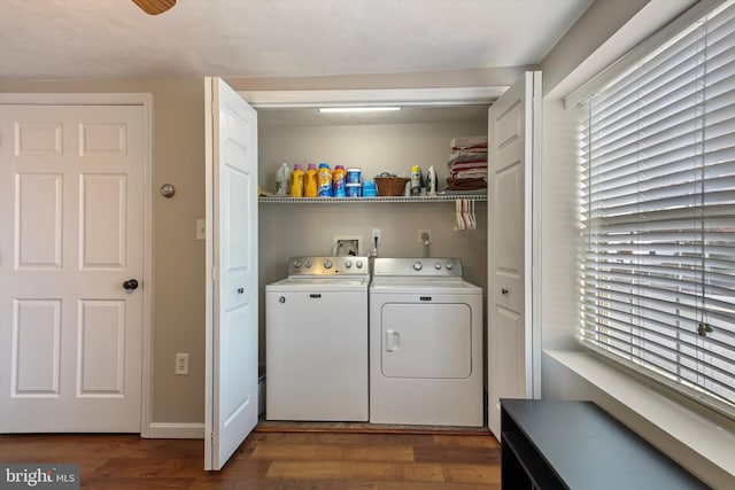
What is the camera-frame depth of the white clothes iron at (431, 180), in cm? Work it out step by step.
Edge pixels: (431, 165), (432, 195)
Physical span across the view: about 21.5 cm
Span in pixels = sqrt((432 - 431)^2 + (195 - 165)^2) = 30 px
Focal length: about 330 px
Depth = focal length * physical span / span in pixels = 330 * 21.5 / 30 = 236.5 cm
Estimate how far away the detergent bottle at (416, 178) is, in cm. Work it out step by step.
Edge pixels: (415, 165), (415, 195)
Physical span across the view: about 22.1 cm
Span in pixels = 195 - 165 = 30 px
Depth = focal length * physical span / span in pixels = 330 * 22.1 / 30 = 243.1 cm
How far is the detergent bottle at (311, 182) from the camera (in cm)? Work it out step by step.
Edge pixels: (310, 163), (310, 197)
Physical span across the view: about 24.6 cm
Span in pixels = 197 - 163 = 34 px
Depth = focal length * physical span / span in pixels = 330 * 24.6 / 34 = 238.8 cm
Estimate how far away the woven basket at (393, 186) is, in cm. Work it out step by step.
Edge pixels: (373, 178), (408, 178)
Physical span across the view: about 24.9 cm
Span in pixels = 408 - 373 = 35 px
Depth = focal length * physical span / span in pixels = 330 * 24.9 / 35 = 234.8 cm
